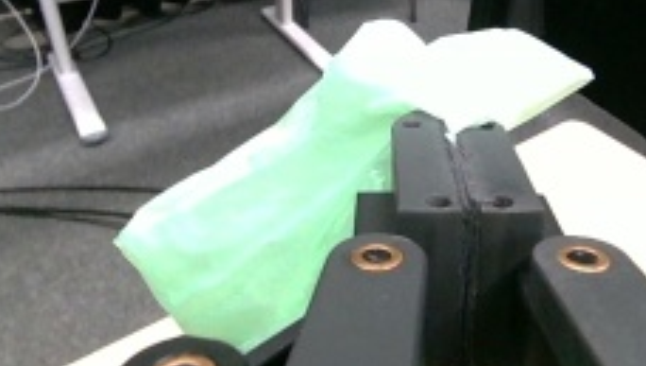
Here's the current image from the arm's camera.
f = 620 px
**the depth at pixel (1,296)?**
Maybe 136.2 cm.

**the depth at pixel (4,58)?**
Maybe 207.7 cm.

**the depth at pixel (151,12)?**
Maybe 232.6 cm.

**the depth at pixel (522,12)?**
Maybe 166.6 cm.

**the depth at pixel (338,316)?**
Maybe 6.4 cm.

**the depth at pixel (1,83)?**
Maybe 196.9 cm.

